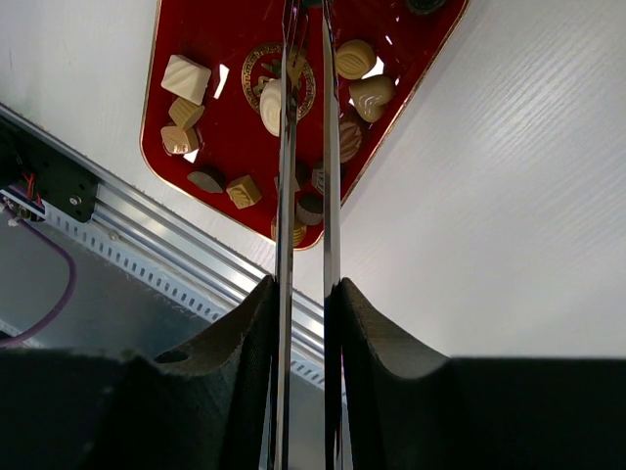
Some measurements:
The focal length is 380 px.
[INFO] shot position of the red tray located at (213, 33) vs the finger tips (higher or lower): higher
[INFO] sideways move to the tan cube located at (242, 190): 6 centimetres to the left
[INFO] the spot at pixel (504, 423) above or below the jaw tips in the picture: below
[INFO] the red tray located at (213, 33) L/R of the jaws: left
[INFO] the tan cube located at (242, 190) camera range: 31 centimetres
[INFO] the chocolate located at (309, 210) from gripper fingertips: 15 centimetres
